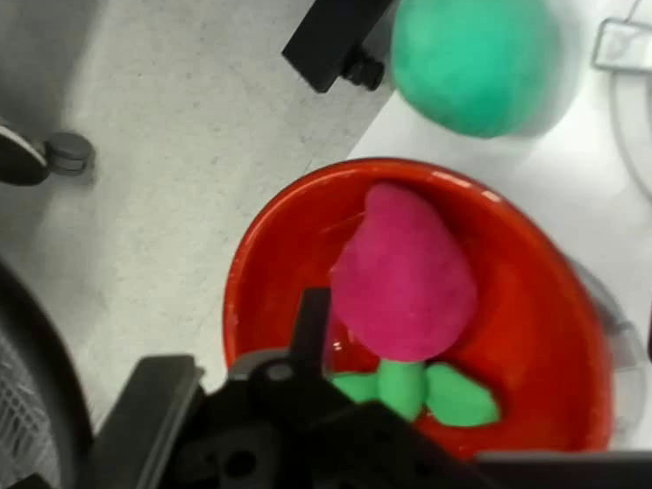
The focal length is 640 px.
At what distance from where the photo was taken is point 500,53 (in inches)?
8.67

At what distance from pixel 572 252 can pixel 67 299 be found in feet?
3.77

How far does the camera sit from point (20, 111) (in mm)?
1256

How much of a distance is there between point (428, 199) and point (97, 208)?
1.02 m

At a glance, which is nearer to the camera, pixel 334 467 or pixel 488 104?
pixel 334 467

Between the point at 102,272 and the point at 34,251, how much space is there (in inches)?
7.61

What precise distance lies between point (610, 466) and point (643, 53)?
0.17 meters

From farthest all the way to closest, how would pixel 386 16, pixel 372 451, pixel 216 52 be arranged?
pixel 216 52 > pixel 386 16 > pixel 372 451

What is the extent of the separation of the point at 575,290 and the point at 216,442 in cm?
13.9

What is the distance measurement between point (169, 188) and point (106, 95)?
0.20 m

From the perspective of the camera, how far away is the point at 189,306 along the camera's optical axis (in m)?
1.08

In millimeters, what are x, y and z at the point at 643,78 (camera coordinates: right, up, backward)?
(119, 62, -232)

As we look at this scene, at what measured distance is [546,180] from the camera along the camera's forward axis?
0.27 m

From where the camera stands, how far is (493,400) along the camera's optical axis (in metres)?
0.28

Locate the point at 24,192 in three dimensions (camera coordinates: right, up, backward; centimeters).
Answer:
(-56.8, 9.9, -128.1)

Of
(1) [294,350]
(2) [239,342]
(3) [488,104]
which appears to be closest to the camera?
(1) [294,350]

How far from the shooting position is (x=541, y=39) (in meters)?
0.23

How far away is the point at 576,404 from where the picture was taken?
0.780ft

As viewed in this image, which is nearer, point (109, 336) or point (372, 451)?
point (372, 451)

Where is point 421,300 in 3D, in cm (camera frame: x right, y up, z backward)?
(3.7, -2.2, -24.7)

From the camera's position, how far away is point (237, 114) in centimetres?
95.6

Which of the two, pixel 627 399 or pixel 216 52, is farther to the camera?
pixel 216 52

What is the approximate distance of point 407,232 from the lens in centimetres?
23.9
